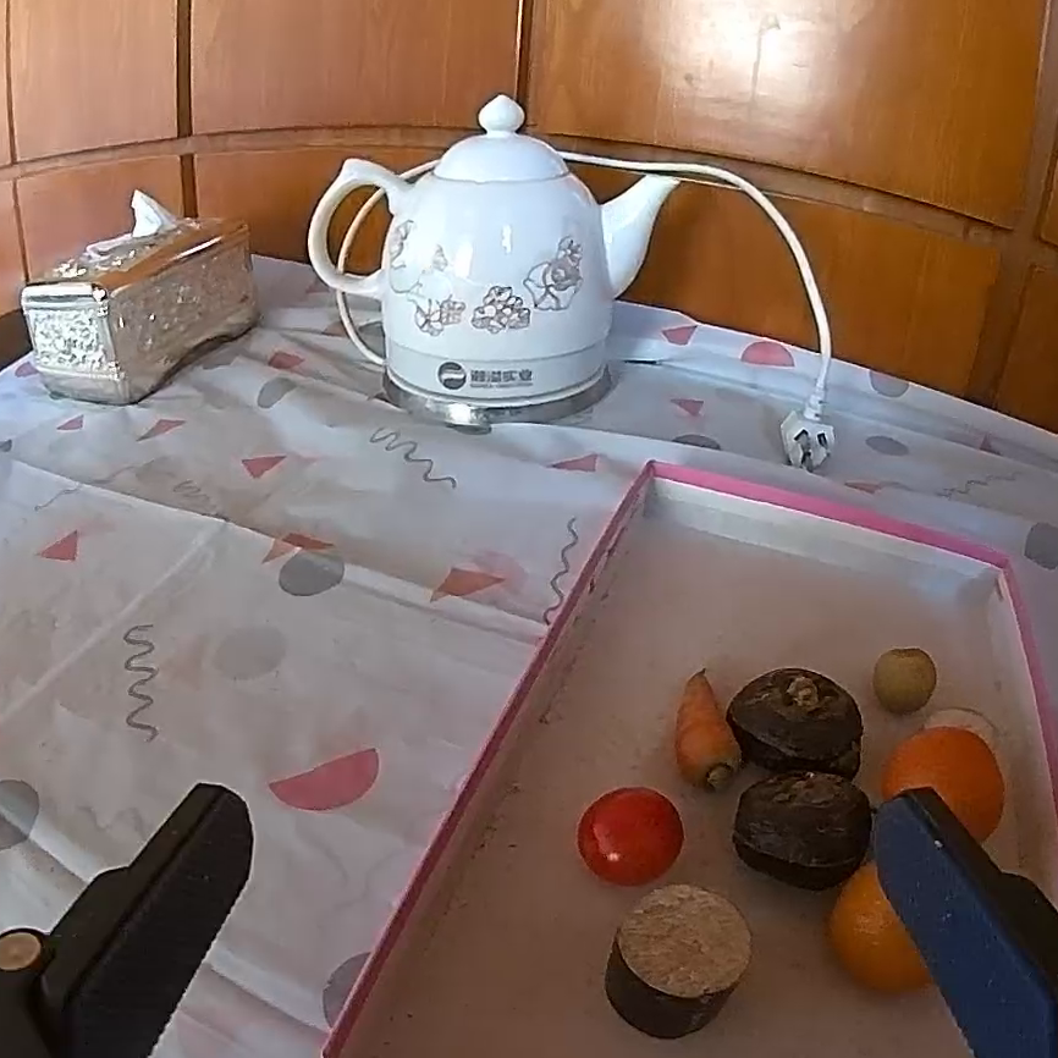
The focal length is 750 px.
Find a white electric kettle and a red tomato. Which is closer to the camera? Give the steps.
White electric kettle: pixel (503, 270), depth ~ 39.3 cm
Red tomato: pixel (632, 827), depth ~ 19.8 cm
Compare the depths: 19.8 < 39.3
Closer: red tomato
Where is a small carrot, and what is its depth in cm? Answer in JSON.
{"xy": [706, 750], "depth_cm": 22.8}
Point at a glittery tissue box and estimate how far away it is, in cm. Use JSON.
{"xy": [137, 303], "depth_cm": 44.0}
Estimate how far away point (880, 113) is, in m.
0.410
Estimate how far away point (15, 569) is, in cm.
30.5
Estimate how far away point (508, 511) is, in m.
0.363
